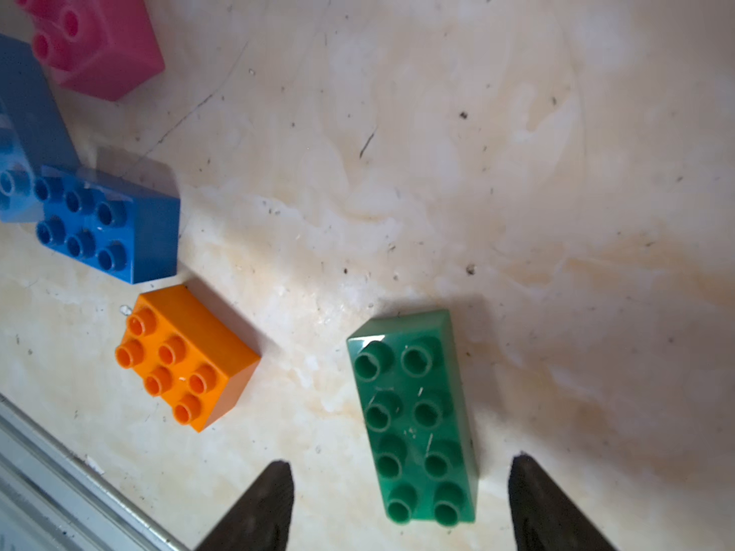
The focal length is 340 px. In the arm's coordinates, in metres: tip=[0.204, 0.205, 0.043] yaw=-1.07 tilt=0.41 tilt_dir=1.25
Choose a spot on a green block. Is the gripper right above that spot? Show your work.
Green block: at (401, 350)
Spot straight below the gripper: (410, 456)
Offset right in the image ≈ -0.002 m
Offset up in the image ≈ 0.033 m
Image right, in the arm's axes = (cos(yaw), sin(yaw)) = (cos(-1.07), sin(-1.07)) = (0.480, -0.877)
Image up, in the arm's axes = (-sin(yaw), cos(yaw)) = (0.877, 0.480)
Move = offset right × image right + offset up × image up = -0.002 × (0.480, -0.877) + 0.033 × (0.877, 0.480) = (0.028, 0.018) m
Target = tip + move = (0.204, 0.205) + (0.028, 0.018) = (0.232, 0.223) m
Length of the move = √(0.028² + 0.018²) = 0.033 m
Lined up (within 0.02 m)? 0.033 ≥ 0.02, so no
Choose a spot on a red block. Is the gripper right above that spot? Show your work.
Red block: at (93, 38)
Spot straight below the gripper: (410, 456)
Offset right in the image ≈ -0.110 m
Offset up in the image ≈ 0.126 m
Image right, in the arm's axes = (cos(yaw), sin(yaw)) = (cos(-1.07), sin(-1.07)) = (0.480, -0.877)
Image up, in the arm's axes = (-sin(yaw), cos(yaw)) = (0.877, 0.480)
Move = offset right × image right + offset up × image up = -0.110 × (0.480, -0.877) + 0.126 × (0.877, 0.480) = (0.058, 0.157) m
Target = tip + move = (0.204, 0.205) + (0.058, 0.157) = (0.262, 0.362) m
Length of the move = √(0.058² + 0.157²) = 0.167 m
Lined up (within 0.02 m)? 0.167 ≥ 0.02, so no
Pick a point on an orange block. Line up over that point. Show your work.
Orange block: at (194, 362)
Spot straight below the gripper: (410, 456)
Offset right in the image ≈ -0.087 m
Offset up in the image ≈ 0.019 m
Image right, in the arm's axes = (cos(yaw), sin(yaw)) = (cos(-1.07), sin(-1.07)) = (0.480, -0.877)
Image up, in the arm's axes = (-sin(yaw), cos(yaw)) = (0.877, 0.480)
Move = offset right × image right + offset up × image up = -0.087 × (0.480, -0.877) + 0.019 × (0.877, 0.480) = (-0.025, 0.085) m
Target = tip + move = (0.204, 0.205) + (-0.025, 0.085) = (0.179, 0.290) m
Length of the move = √((-0.025)² + 0.085²) = 0.089 m
Already lined up (within 0.02 m)? 0.089 ≥ 0.02, so no
